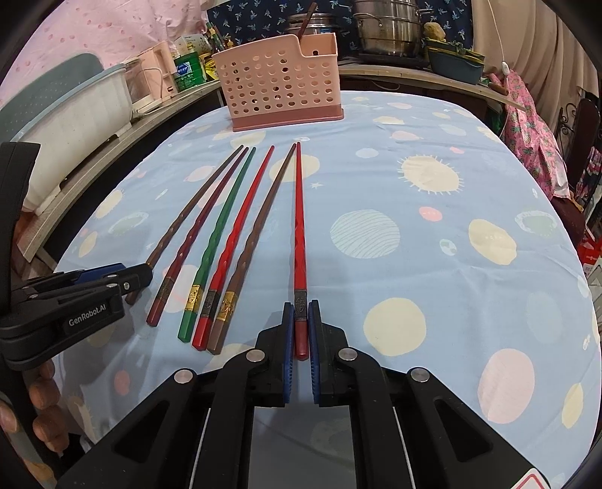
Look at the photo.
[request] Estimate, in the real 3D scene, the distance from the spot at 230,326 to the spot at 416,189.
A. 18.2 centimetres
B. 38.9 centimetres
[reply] A. 18.2 centimetres
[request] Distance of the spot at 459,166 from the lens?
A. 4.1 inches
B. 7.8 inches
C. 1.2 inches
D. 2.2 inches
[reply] B. 7.8 inches
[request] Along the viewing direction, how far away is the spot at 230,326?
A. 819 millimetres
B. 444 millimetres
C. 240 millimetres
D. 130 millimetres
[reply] D. 130 millimetres
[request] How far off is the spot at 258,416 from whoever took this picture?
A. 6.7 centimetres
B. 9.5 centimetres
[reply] B. 9.5 centimetres
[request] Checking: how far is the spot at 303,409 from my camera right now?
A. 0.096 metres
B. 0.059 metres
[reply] A. 0.096 metres
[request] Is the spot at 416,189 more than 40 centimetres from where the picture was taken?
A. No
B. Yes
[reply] A. No
